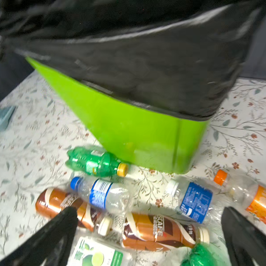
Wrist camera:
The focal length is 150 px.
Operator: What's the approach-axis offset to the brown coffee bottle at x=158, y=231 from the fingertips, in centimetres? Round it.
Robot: 10 cm.
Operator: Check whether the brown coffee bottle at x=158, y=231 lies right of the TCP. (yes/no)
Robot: yes
